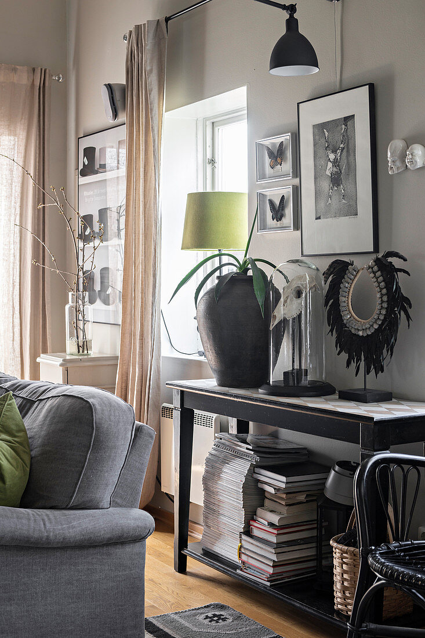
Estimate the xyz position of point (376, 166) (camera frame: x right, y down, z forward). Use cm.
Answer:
(58, -54, 251)

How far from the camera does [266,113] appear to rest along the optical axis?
9.90 feet

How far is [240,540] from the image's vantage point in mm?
2666

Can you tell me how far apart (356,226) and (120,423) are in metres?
1.16

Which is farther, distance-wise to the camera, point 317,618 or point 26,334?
point 26,334

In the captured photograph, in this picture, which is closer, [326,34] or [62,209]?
[326,34]

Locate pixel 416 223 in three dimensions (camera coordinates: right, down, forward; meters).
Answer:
(0.68, -0.32, 2.38)

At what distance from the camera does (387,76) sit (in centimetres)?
247

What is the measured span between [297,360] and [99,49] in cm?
273

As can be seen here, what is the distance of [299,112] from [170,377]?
1534mm

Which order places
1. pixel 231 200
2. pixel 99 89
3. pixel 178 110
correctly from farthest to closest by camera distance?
pixel 99 89
pixel 178 110
pixel 231 200

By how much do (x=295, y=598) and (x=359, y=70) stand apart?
1.87 metres

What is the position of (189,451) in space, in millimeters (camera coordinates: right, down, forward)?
(-94, 552, 2947)

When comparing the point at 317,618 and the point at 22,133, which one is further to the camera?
the point at 22,133

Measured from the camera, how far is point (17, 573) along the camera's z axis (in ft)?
5.80

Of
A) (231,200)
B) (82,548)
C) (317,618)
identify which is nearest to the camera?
(82,548)

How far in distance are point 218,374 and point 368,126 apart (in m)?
1.08

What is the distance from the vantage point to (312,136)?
9.05 ft

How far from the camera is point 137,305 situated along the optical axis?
3.64 m

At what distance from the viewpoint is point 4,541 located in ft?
5.65

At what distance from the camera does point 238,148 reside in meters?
3.61

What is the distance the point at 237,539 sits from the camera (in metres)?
2.68

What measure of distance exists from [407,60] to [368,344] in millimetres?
973
